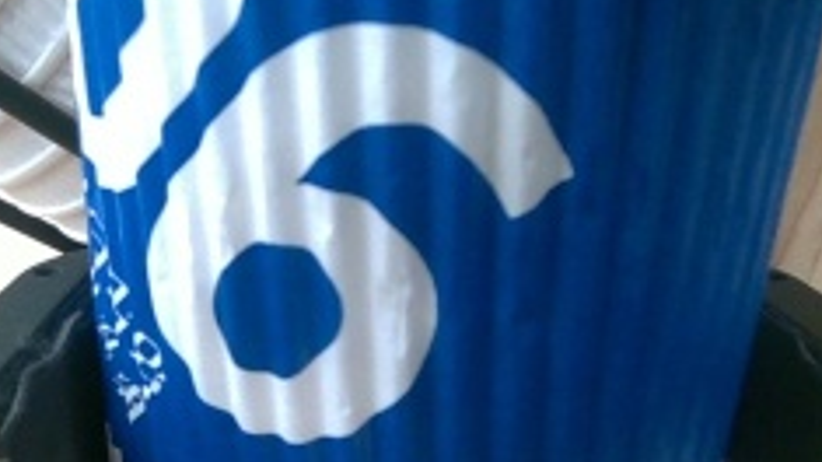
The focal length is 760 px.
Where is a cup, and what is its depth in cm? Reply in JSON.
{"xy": [435, 239], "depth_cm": 5.7}
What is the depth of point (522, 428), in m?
0.06
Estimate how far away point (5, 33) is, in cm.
14.3
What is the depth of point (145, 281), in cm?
6.6
